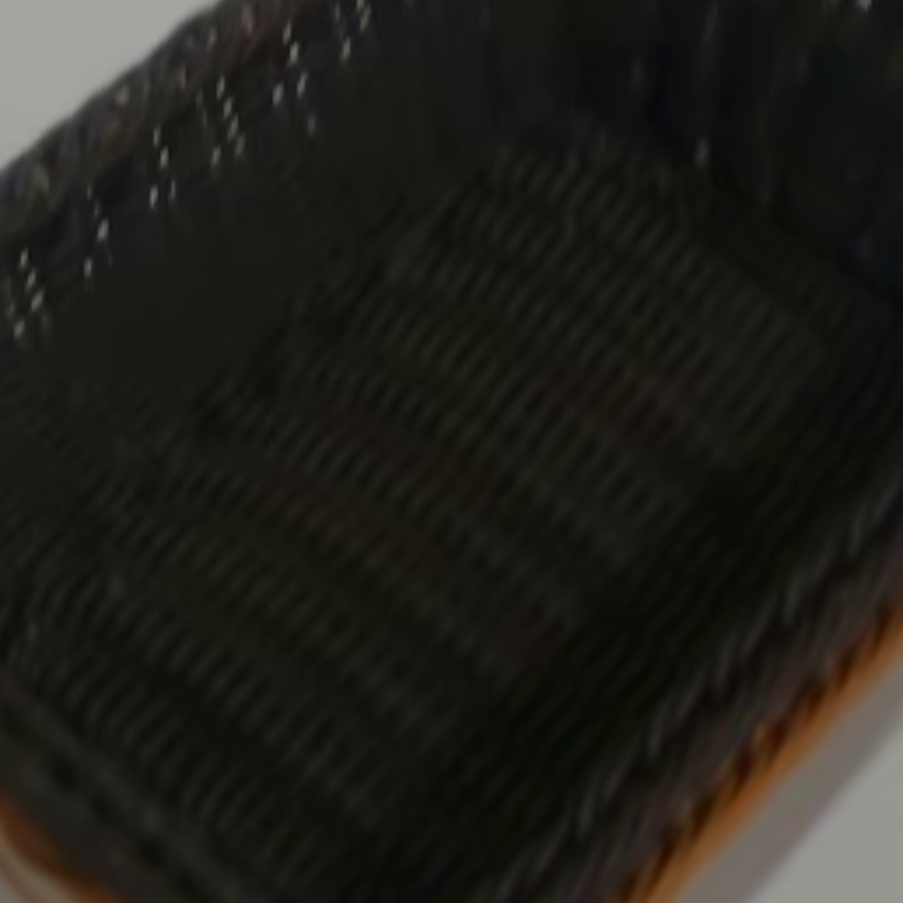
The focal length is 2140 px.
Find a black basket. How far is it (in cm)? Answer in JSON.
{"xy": [390, 460], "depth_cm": 58.9}
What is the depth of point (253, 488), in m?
0.588
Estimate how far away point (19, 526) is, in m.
0.568
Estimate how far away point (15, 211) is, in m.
0.523
